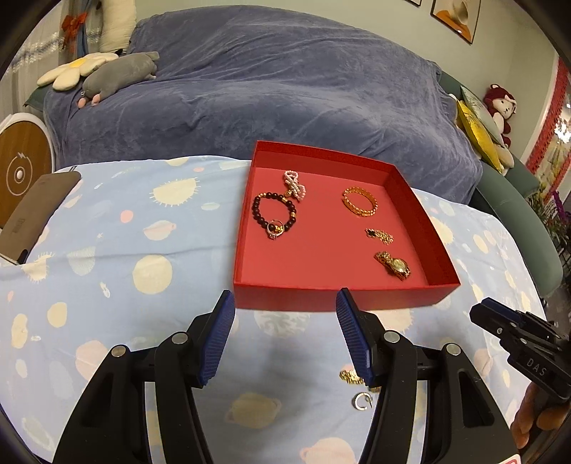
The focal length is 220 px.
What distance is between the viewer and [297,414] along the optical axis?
138 millimetres

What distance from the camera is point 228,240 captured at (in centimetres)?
23.9

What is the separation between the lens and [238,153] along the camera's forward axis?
28.44 inches

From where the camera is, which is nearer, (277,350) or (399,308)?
(277,350)

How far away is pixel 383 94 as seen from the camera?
0.908m

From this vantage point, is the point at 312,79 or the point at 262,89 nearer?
the point at 262,89

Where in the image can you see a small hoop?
(362,400)

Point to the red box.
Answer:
(332, 296)

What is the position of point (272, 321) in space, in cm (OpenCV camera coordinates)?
(-1.3, 7.4, 19.1)

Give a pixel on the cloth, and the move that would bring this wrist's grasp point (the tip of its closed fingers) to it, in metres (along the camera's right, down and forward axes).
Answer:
[107,267], offset (-0.195, -0.005, 0.051)

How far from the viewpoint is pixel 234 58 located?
78.5cm

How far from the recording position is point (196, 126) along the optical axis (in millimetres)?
647

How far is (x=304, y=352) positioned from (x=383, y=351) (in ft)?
0.402

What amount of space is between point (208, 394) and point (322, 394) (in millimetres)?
94

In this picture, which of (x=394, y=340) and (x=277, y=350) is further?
(x=277, y=350)

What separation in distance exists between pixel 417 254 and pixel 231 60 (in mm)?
1130

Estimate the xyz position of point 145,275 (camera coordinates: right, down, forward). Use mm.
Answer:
(-145, 36, 191)

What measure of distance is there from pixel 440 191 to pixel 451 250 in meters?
0.746

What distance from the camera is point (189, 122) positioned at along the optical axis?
0.636 metres

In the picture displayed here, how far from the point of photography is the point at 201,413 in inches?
4.86
